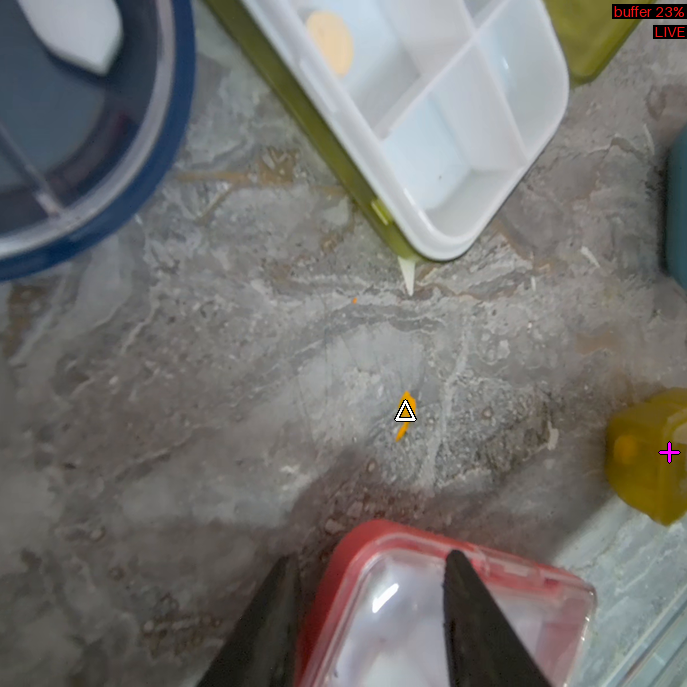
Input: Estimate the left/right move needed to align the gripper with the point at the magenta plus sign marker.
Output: 4.5 inches to the right to line up with the point at the magenta plus sign marker.
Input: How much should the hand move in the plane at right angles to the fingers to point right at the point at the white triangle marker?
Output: It needs 0.4 inches to the right and 0.9 inches up.
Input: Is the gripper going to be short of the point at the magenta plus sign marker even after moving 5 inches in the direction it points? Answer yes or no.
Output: No
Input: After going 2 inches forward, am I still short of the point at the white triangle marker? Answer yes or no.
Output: No
